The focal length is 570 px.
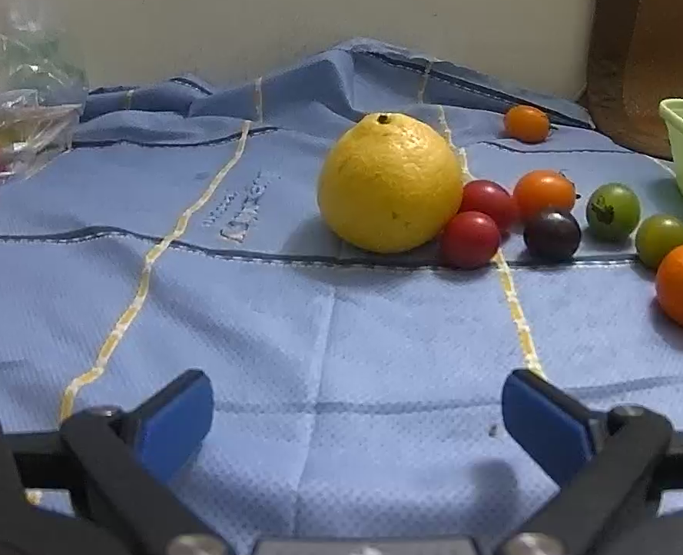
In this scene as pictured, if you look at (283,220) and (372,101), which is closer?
(283,220)

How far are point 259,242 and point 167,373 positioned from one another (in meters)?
0.094

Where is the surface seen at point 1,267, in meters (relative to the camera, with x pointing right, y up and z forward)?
(-0.171, 0.003, 0.252)

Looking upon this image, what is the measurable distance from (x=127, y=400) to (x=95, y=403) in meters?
0.011

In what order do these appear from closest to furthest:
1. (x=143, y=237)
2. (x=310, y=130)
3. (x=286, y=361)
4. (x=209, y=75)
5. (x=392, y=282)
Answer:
(x=286, y=361), (x=392, y=282), (x=143, y=237), (x=310, y=130), (x=209, y=75)

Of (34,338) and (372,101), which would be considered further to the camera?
(372,101)

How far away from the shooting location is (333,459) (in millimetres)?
158

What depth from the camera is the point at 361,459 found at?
158mm

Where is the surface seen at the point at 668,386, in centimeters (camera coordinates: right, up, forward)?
(11.5, -4.0, 17.6)

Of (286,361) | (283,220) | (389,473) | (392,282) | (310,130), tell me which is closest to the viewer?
(389,473)

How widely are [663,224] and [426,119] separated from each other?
0.233 meters

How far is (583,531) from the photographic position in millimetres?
63

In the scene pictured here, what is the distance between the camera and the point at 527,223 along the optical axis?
0.252 m

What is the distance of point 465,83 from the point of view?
0.465 metres

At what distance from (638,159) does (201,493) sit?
37.3 centimetres

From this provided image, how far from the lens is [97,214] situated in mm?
292

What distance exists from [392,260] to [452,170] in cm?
4.8

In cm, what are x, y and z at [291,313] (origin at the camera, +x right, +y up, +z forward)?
(-1.9, -1.4, 22.0)

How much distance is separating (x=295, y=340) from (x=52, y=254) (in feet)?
0.470

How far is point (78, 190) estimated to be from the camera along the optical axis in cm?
32.8

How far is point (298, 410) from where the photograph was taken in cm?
17.6

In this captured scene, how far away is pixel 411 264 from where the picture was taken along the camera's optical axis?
0.249 metres
